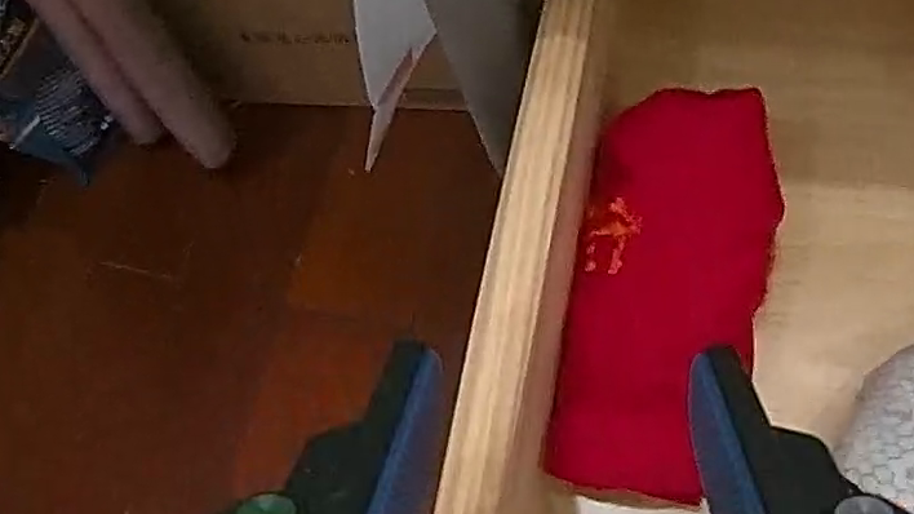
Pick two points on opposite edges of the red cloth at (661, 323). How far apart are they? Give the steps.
Physical size ≈ 11.7 cm
Endpoints: (629, 490), (707, 93)
Size in pixels = √((707 - 629)² + (490 - 93)²) = 405 px
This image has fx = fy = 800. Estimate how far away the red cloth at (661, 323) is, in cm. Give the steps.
Distance = focal length × physical size / size in pixels = 800 × 11.7 / 405 = 23.1 cm
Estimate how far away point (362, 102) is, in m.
0.690
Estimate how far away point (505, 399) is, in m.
0.179
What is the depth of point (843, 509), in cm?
7.5
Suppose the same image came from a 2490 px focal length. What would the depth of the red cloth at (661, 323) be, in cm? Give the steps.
Distance = focal length × physical size / size in pixels = 2490 × 11.7 / 405 = 71.9 cm
